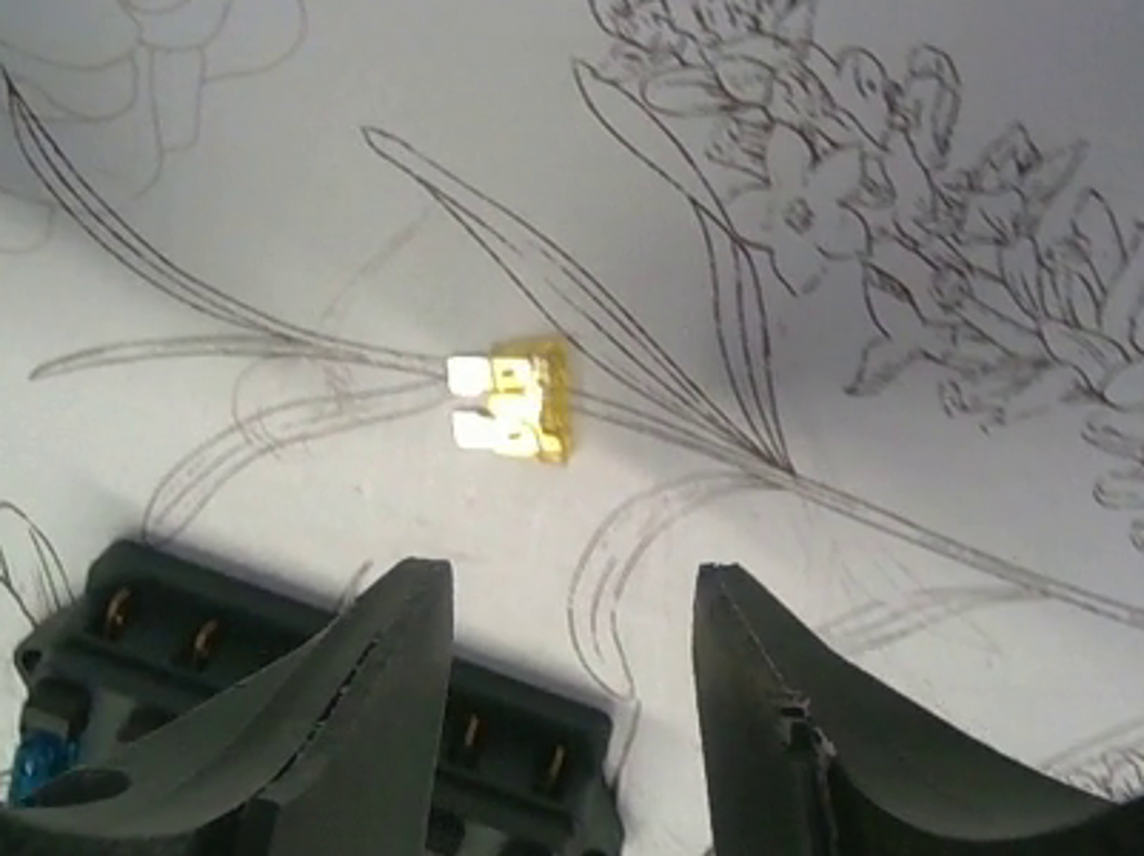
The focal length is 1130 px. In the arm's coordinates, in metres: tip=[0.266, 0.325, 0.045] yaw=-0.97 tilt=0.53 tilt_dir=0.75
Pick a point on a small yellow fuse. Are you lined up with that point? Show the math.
Small yellow fuse: pixel (512, 389)
Spot straight below the gripper: (575, 485)
Gap right in the picture ≈ -0.010 m
Gap up in the picture ≈ 0.016 m
Picture right, in the arm's axes = (cos(yaw), sin(yaw)) = (cos(-0.97), sin(-0.97)) = (0.565, -0.825)
Picture up, in the arm's axes = (-sin(yaw), cos(yaw)) = (0.825, 0.565)
Move = gap right × picture right + gap up × picture up = -0.010 × (0.565, -0.825) + 0.016 × (0.825, 0.565) = (0.008, 0.017) m
Target = tip + move = (0.266, 0.325) + (0.008, 0.017) = (0.274, 0.342) m
Distance to move = √(0.008² + 0.017²) = 0.019 m
Lined up (within 0.02 m)? 0.019 < 0.02, so yes
